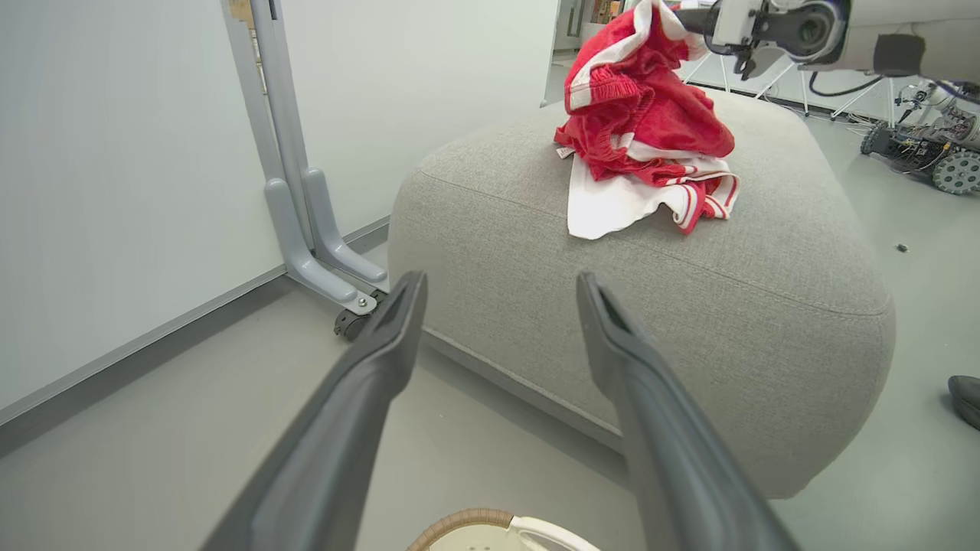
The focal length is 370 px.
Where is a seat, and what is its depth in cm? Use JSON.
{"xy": [690, 307], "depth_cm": 32.8}
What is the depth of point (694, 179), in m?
0.352
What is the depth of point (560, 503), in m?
0.460
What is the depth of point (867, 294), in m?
0.306
